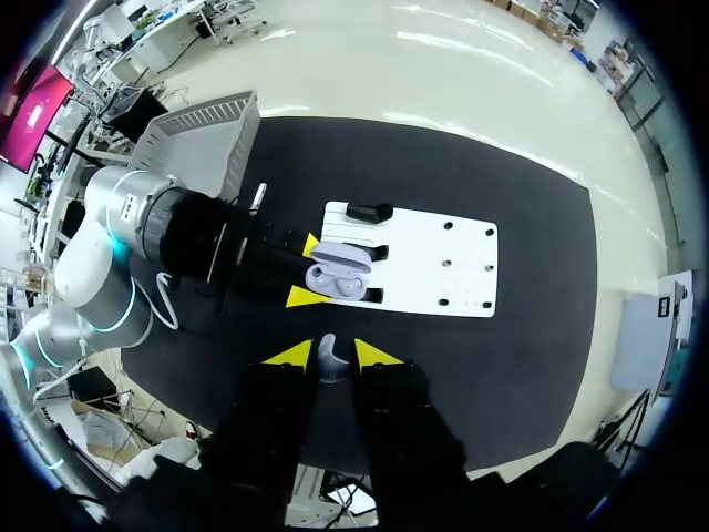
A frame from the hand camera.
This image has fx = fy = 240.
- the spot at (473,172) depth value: 36.0 cm.
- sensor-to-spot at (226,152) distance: 41.8 cm.
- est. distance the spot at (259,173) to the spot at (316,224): 15.3 cm.
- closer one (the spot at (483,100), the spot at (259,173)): The spot at (259,173).
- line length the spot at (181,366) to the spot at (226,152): 45.0 cm.
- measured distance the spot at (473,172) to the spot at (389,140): 16.7 cm.
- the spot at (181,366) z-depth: 34.8 cm.
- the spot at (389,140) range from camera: 38.3 cm.
